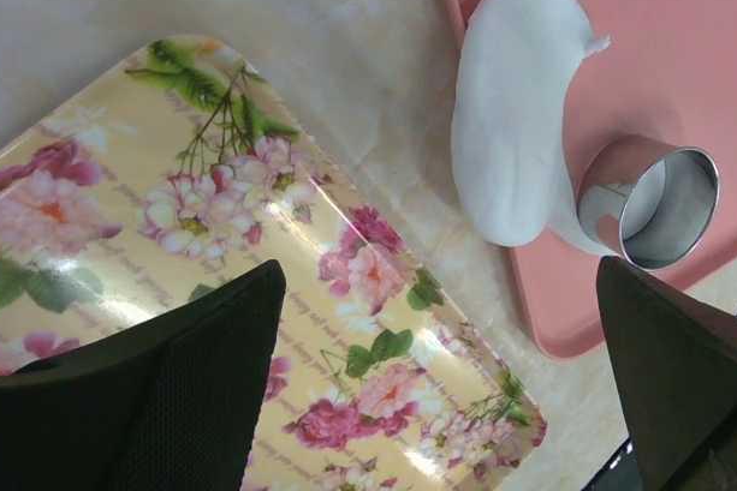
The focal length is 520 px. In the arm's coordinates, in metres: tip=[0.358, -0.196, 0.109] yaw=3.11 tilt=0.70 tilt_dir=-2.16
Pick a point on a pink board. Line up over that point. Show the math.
Pink board: at (691, 83)
Where the gripper would land: (367, 200)
Error right in the picture ≈ 0.199 m
Error up in the picture ≈ 0.042 m
Picture right, in the arm's axes = (cos(yaw), sin(yaw)) = (cos(3.11), sin(3.11)) = (-1.000, 0.032)
Picture up, in the arm's axes = (-sin(yaw), cos(yaw)) = (-0.032, -1.000)
Move = error right × picture right + error up × picture up = 0.199 × (-1.000, 0.032) + 0.042 × (-0.032, -1.000) = (-0.200, -0.036) m
Goal = tip + move = (0.358, -0.196) + (-0.200, -0.036) = (0.158, -0.232) m
Length of the move = √((-0.200)² + (-0.036)²) = 0.203 m
Lined up to begin with (within 0.02 m)? 0.203 ≥ 0.02, so no
